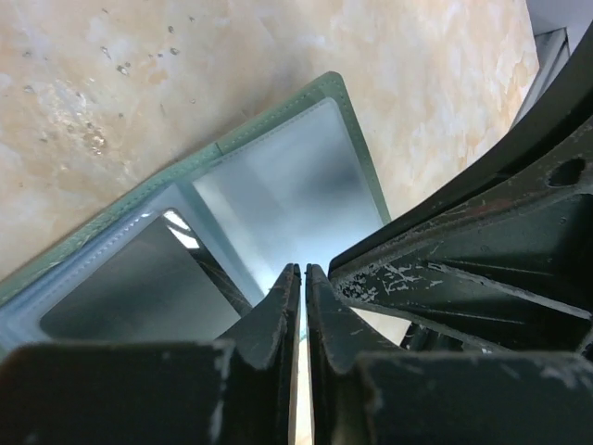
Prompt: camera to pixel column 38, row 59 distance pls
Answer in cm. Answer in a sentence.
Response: Along the camera's viewing axis, pixel column 38, row 59 is 11.9 centimetres out.

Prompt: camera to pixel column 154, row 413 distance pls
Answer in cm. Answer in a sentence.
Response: Along the camera's viewing axis, pixel column 154, row 413 is 3.0 centimetres out.

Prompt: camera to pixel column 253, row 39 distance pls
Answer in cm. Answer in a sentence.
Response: Along the camera's viewing axis, pixel column 253, row 39 is 16.9 centimetres out.

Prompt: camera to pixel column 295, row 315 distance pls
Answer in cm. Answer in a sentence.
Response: Along the camera's viewing axis, pixel column 295, row 315 is 9.8 centimetres out.

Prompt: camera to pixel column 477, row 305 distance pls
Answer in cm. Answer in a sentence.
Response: Along the camera's viewing axis, pixel column 477, row 305 is 13.2 centimetres out.

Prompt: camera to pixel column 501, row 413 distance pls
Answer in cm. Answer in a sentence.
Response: Along the camera's viewing axis, pixel column 501, row 413 is 3.0 centimetres out.

